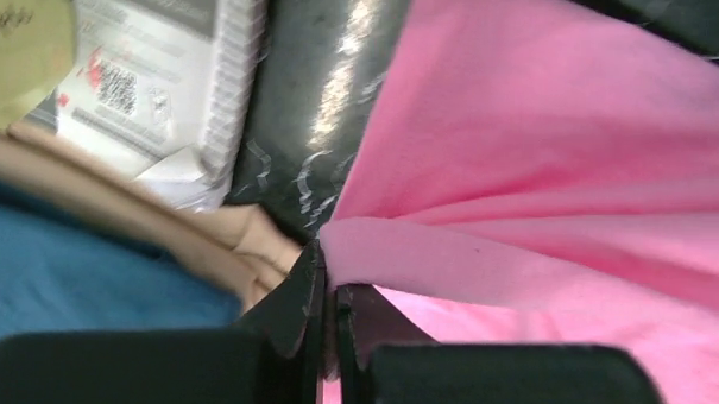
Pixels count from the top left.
In the left-right direction, the white printed box at (155, 36) is displaced from the claw by 7.7cm left.
Only counting the approach direction, the white printed box at (155, 36) is forward of the fingertip plane by 9.5cm.
